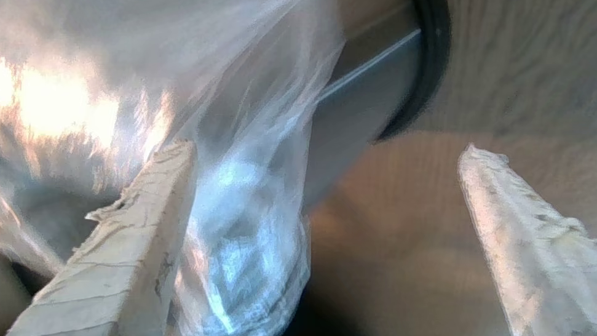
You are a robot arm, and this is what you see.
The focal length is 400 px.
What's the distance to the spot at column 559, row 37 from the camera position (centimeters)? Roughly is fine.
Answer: About 33cm.
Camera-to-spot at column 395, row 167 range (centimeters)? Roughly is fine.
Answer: About 46cm.
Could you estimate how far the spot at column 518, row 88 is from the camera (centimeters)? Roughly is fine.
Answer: About 36cm.
